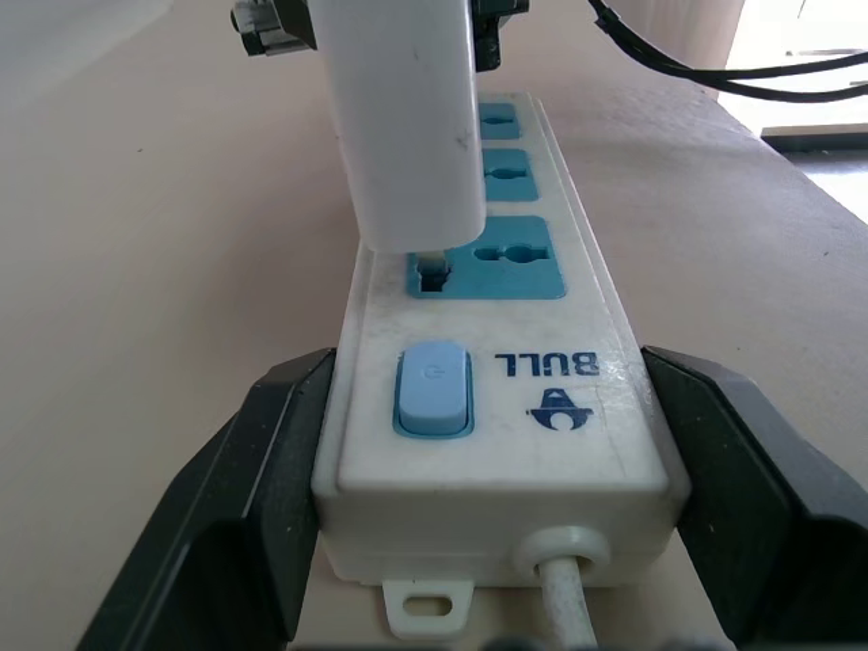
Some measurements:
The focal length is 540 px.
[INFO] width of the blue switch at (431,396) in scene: 1.2 cm.
